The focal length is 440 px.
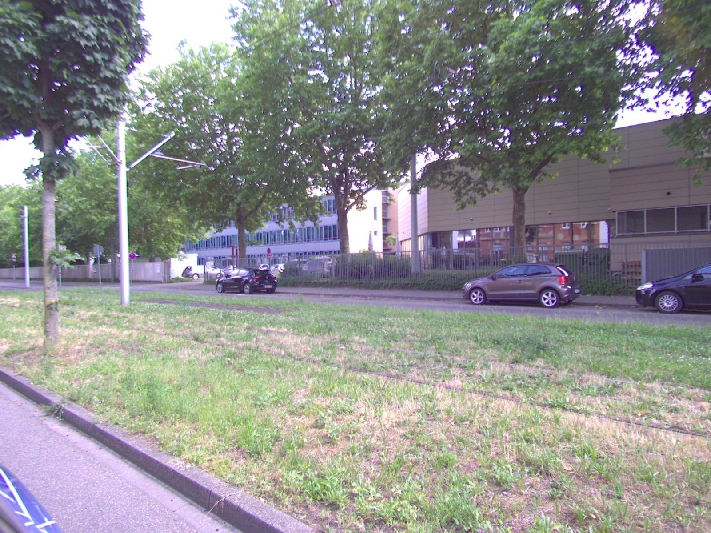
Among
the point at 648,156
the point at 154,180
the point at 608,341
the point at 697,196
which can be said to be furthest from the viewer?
the point at 154,180

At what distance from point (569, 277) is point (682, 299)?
117 inches

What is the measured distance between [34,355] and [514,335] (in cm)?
763

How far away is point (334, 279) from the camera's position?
26.8 metres

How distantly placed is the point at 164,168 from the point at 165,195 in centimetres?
267

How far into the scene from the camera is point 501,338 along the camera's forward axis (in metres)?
7.39

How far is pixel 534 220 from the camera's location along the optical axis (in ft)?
85.3

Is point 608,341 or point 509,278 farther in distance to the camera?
point 509,278

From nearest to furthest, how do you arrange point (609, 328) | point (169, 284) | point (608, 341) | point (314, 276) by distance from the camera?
point (608, 341) → point (609, 328) → point (314, 276) → point (169, 284)

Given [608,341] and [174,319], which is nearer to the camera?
[608,341]

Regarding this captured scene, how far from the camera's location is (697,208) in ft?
68.8

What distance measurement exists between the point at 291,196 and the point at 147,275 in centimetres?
2083

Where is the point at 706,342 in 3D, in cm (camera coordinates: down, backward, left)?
(122, -726, -581)

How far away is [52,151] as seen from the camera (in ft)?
23.7

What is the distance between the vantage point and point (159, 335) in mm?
9590

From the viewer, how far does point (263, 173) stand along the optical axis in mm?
28506

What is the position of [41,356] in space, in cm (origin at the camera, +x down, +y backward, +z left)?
(133, -683, 480)

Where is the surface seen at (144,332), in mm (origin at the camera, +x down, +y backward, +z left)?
(1373, -9467, 4476)

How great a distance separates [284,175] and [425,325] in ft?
75.9

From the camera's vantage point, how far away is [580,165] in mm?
24358

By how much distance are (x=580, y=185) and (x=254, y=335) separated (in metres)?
21.9

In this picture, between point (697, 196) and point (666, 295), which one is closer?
point (666, 295)

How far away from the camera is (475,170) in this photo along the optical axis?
2365cm
